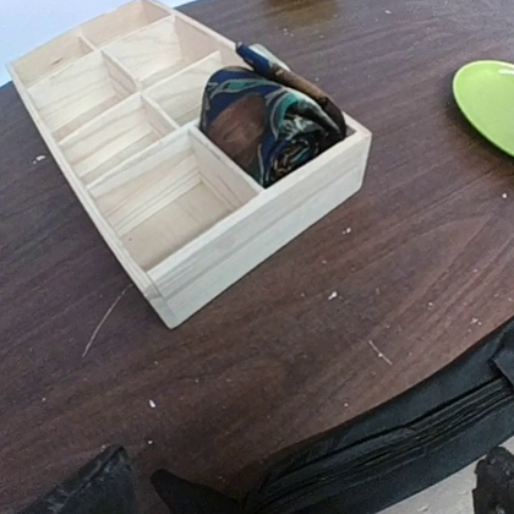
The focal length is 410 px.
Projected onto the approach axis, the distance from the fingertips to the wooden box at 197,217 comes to 19 cm.
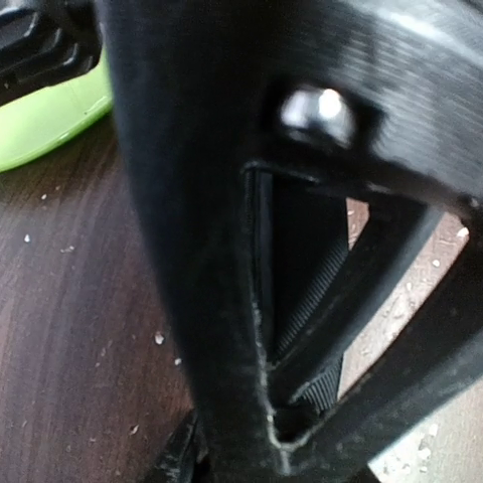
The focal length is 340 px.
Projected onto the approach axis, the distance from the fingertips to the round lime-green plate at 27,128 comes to 10 cm.
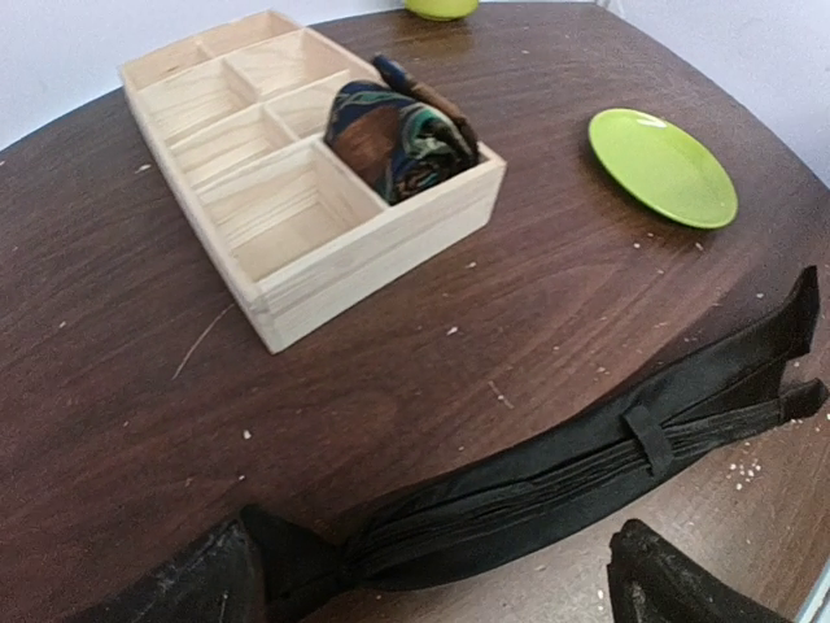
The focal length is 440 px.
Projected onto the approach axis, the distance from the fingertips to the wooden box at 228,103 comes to 30 cm.
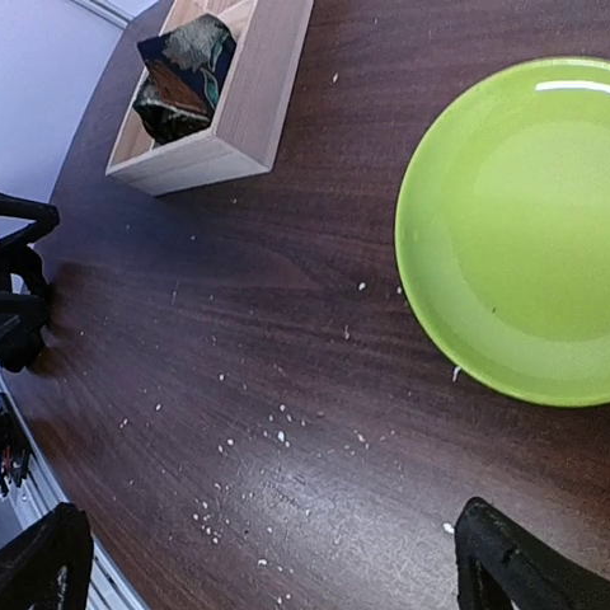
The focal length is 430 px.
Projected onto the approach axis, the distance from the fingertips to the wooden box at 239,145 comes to 22 cm.
